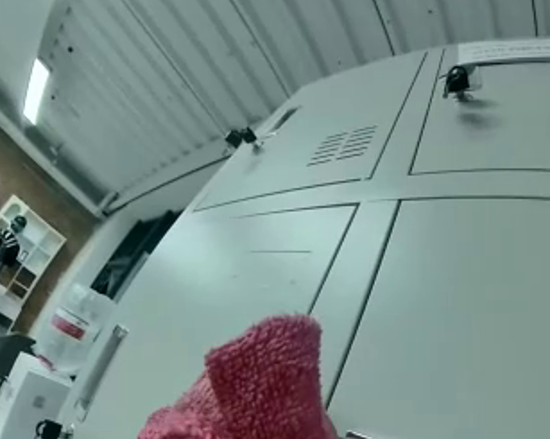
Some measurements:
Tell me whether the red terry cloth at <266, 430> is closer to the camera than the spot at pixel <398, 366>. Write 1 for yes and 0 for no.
1
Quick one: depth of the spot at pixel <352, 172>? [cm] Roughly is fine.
24
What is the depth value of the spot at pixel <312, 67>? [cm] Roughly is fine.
169
